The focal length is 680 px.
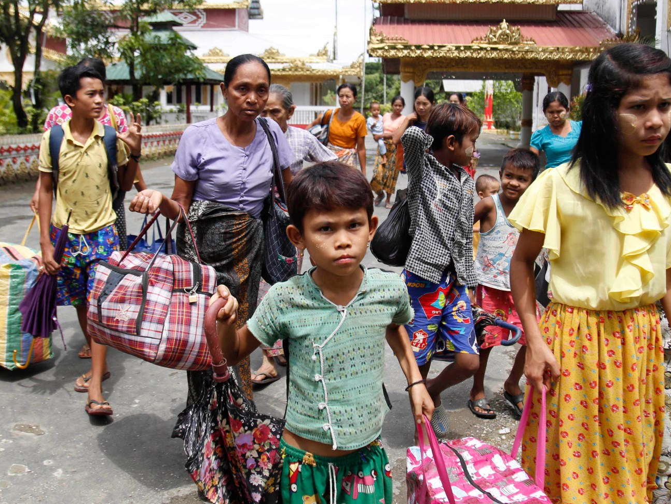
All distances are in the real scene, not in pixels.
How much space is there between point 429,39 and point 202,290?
41.2 ft

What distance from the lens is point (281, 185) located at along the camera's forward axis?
9.84 feet

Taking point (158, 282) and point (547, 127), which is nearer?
point (158, 282)

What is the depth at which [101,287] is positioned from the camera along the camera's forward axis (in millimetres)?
2521

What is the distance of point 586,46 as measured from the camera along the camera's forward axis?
13.5m

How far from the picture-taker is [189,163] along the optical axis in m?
2.79

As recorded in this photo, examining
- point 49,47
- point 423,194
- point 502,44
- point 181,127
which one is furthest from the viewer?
point 49,47

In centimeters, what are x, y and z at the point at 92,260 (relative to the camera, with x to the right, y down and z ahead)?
(-129, 4, 360)

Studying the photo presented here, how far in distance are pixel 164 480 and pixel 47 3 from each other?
47.4 feet

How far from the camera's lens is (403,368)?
1908 millimetres

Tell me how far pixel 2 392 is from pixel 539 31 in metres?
13.4

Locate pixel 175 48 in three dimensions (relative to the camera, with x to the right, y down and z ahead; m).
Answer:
(-4.55, -5.78, 18.97)

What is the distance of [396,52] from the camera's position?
13635 millimetres

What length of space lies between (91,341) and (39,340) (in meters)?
0.35

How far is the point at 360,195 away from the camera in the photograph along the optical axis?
1.79 meters

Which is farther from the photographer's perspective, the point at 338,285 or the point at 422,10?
the point at 422,10

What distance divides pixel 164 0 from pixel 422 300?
57.5ft

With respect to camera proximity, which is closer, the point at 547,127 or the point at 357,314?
the point at 357,314

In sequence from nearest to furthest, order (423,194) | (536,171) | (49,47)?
(423,194)
(536,171)
(49,47)

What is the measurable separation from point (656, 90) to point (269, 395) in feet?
8.56

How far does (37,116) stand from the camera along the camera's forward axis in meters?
16.0

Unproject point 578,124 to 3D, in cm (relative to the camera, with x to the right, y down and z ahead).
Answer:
(216, -113, 607)

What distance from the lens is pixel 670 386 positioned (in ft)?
6.78
